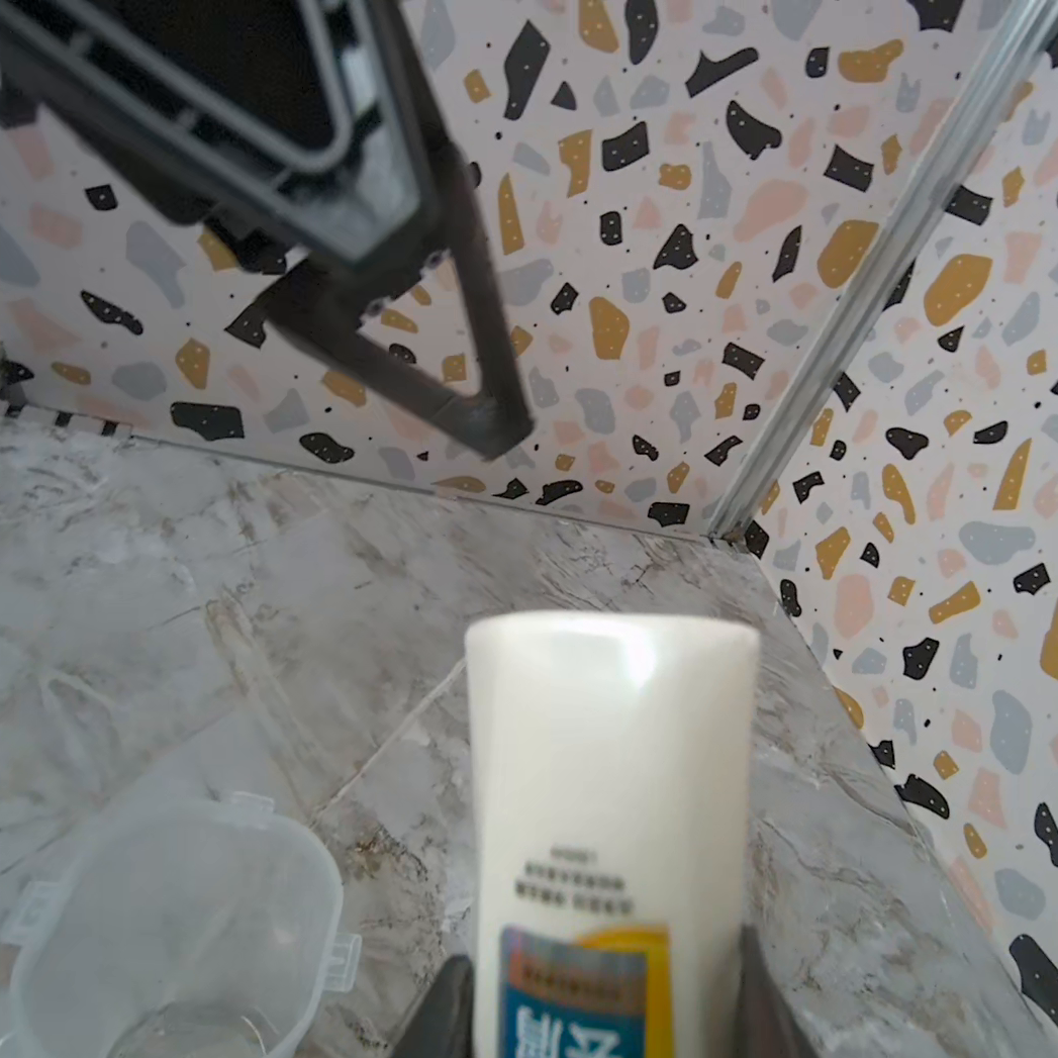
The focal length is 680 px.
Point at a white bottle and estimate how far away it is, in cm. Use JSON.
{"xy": [611, 704], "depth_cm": 7.7}
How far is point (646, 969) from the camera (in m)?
0.073
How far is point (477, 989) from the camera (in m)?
0.081
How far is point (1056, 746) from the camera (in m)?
0.527
